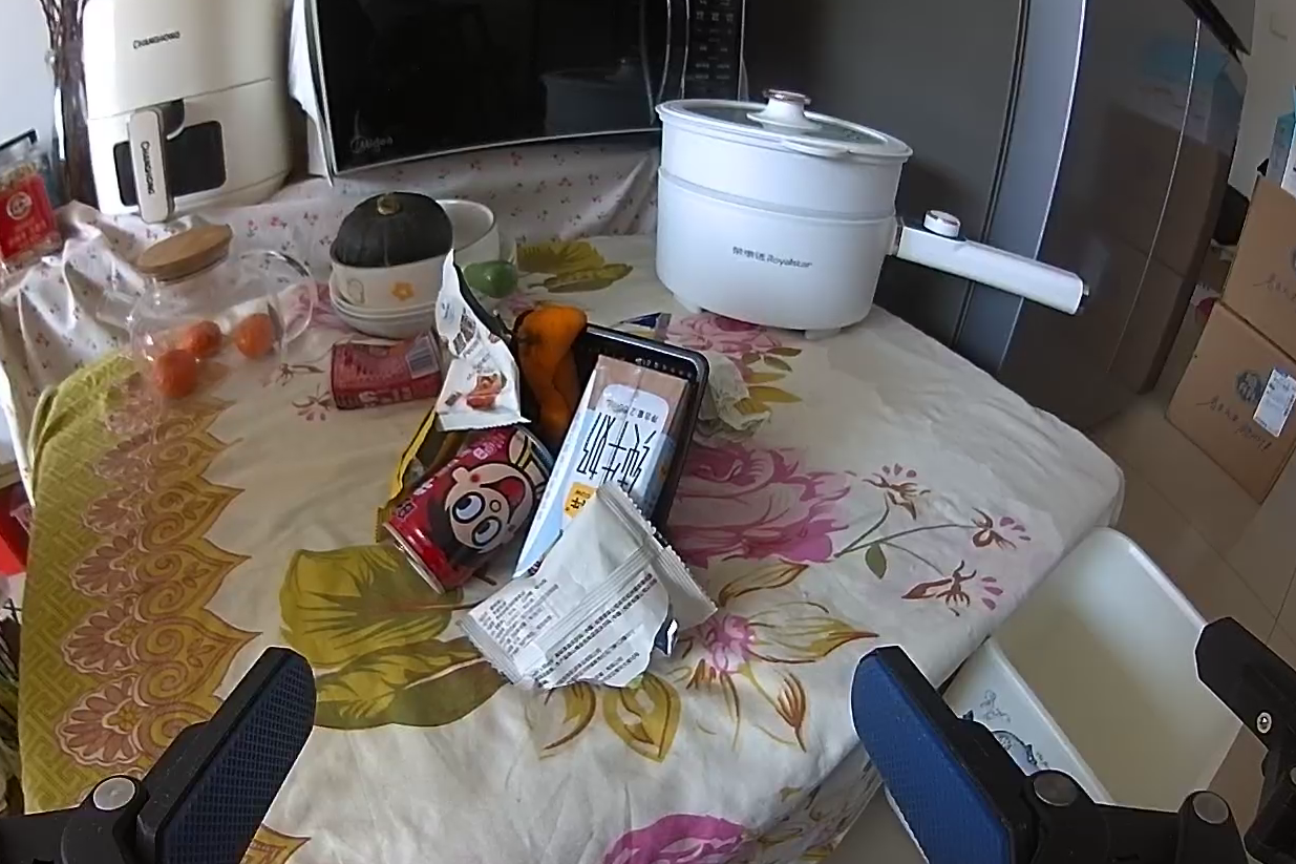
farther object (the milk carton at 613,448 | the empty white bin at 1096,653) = empty white bin
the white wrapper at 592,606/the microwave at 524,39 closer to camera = white wrapper
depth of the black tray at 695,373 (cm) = 31.2
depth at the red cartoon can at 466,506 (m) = 0.306
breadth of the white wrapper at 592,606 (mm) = 95
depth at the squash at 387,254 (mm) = 480
